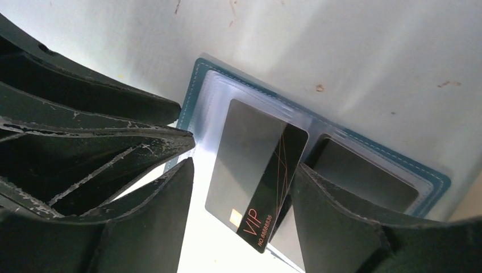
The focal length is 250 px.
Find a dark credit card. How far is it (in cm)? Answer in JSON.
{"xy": [255, 230], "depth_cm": 15.7}
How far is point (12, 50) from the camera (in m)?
0.107
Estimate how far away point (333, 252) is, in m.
0.081
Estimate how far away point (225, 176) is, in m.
0.167
